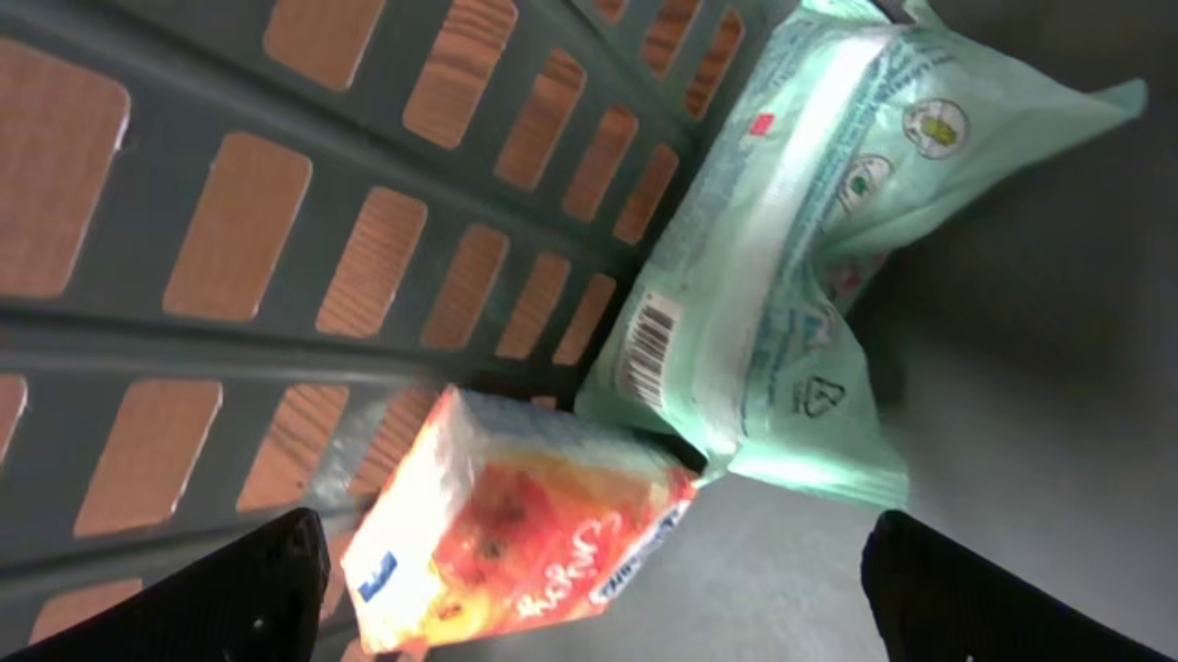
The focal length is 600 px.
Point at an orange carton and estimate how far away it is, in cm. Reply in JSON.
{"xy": [534, 502], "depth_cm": 11.7}
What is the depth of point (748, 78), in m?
0.157
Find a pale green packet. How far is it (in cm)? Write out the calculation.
Location: (889, 116)
Endpoints: (737, 471), (973, 42)
Size in pixels = sqrt((973 - 737)**2 + (471 - 42)**2) = 490 px
Actual size ~ 9.8 cm
Distance from the camera = focal length * actual size / size in pixels = 600 * 9.8 / 490 = 12.0 cm
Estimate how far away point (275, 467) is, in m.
0.104
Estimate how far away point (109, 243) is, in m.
0.068
